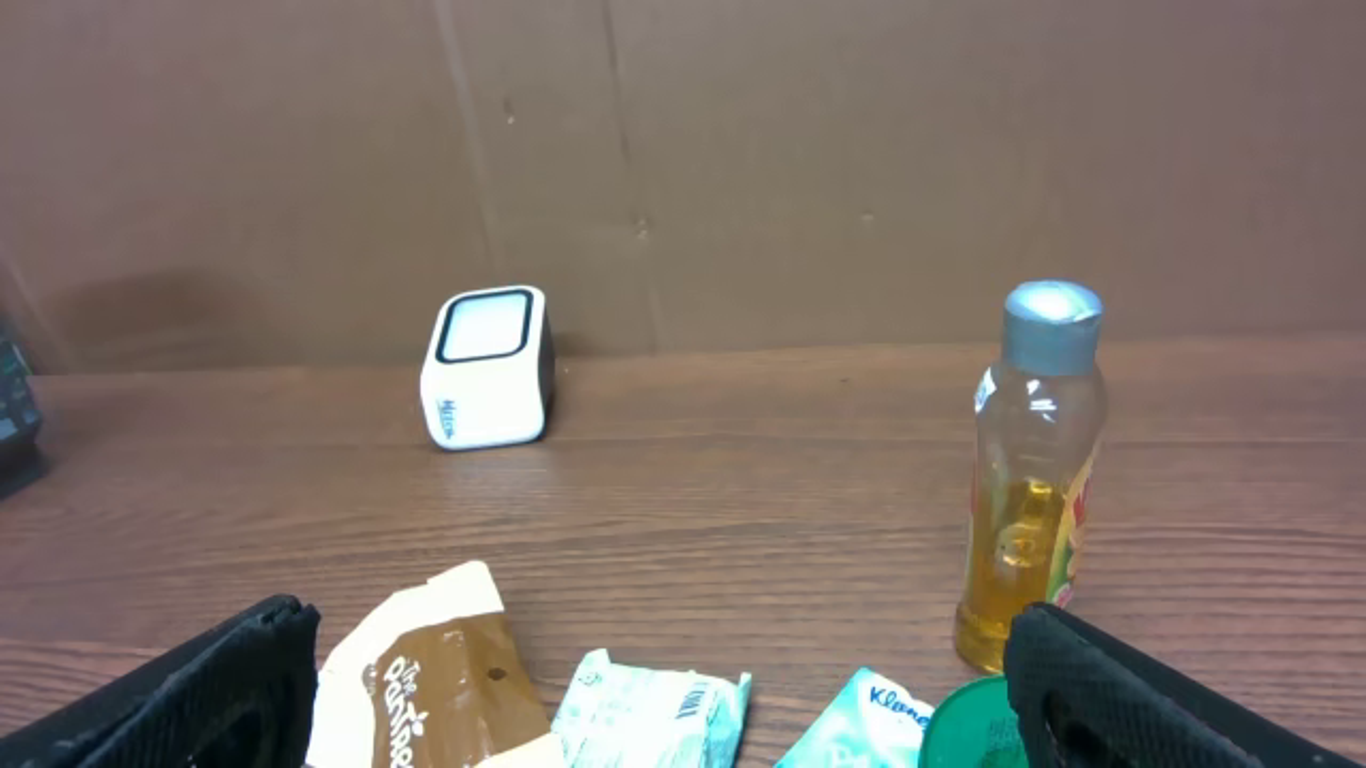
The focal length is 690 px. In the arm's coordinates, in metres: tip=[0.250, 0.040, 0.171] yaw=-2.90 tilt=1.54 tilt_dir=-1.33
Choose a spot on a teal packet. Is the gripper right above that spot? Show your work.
Teal packet: pixel (865, 734)
Going straight down, the gripper lands: below the picture
Gap right in the picture ≈ 0.049 m
Gap up in the picture ≈ 0.095 m
Picture right, in the arm's axes = (cos(yaw), sin(yaw)) = (cos(-2.90), sin(-2.90)) = (-0.971, -0.239)
Picture up, in the arm's axes = (-sin(yaw), cos(yaw)) = (0.239, -0.971)
Move = gap right × picture right + gap up × picture up = 0.049 × (-0.971, -0.239) + 0.095 × (0.239, -0.971) = (-0.025, -0.104) m
New position = tip + move = (0.250, 0.040) + (-0.025, -0.104) = (0.225, -0.064) m
Length of the move = √((-0.025)² + (-0.104)²) = 0.107 m
Lined up (within 0.02 m)? 0.107 ≥ 0.02, so no
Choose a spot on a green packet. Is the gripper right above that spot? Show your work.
Green packet: pixel (656, 717)
Going straight down, the gripper lands: below the picture
Gap right in the picture ≈ -0.028 m
Gap up in the picture ≈ 0.114 m
Picture right, in the arm's axes = (cos(yaw), sin(yaw)) = (cos(-2.90), sin(-2.90)) = (-0.971, -0.239)
Picture up, in the arm's axes = (-sin(yaw), cos(yaw)) = (0.239, -0.971)
Move = gap right × picture right + gap up × picture up = -0.028 × (-0.971, -0.239) + 0.114 × (0.239, -0.971) = (0.054, -0.104) m
New position = tip + move = (0.250, 0.040) + (0.054, -0.104) = (0.304, -0.064) m
Length of the move = √(0.054² + (-0.104)²) = 0.117 m
Lined up (within 0.02 m)? 0.117 ≥ 0.02, so no
